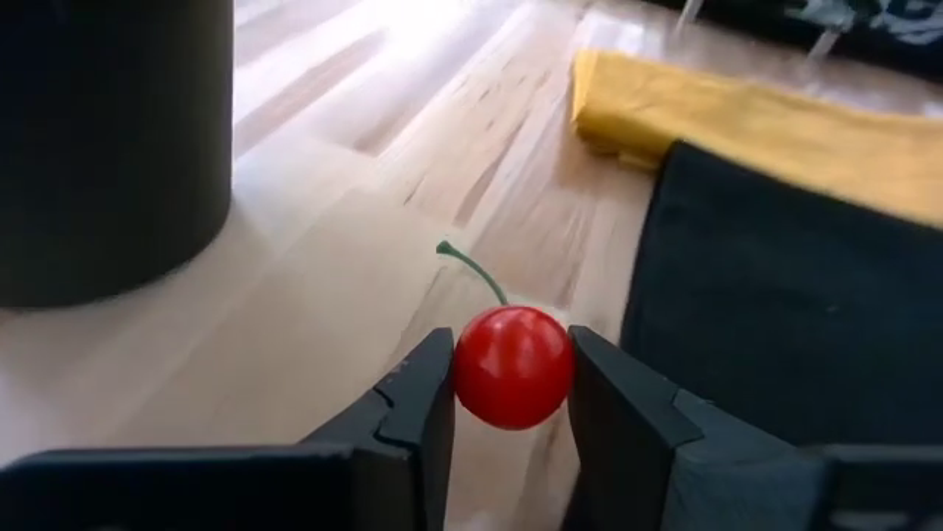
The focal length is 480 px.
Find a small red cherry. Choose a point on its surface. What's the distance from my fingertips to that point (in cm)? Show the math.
Where the fingertips would meet: at (519, 353), depth ≈ 11.0 cm
Small red cherry: at (513, 366), depth ≈ 8.8 cm
Forward = object depth − fingertip depth = 8.8 − 11.0 = -2.2 cm
Right of the fingertips ≈ -0.3 cm
Down from the fingertips ≈ -0.1 cm
Straight-line distance = √(forward² + right² + down²) = √((-2.2)² + (-0.3)² + (-0.1)²) = 2.2 cm
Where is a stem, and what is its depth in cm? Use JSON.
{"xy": [479, 270], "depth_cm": 15.8}
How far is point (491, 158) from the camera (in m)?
0.205
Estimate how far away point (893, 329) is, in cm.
15.3
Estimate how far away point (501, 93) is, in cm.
24.9
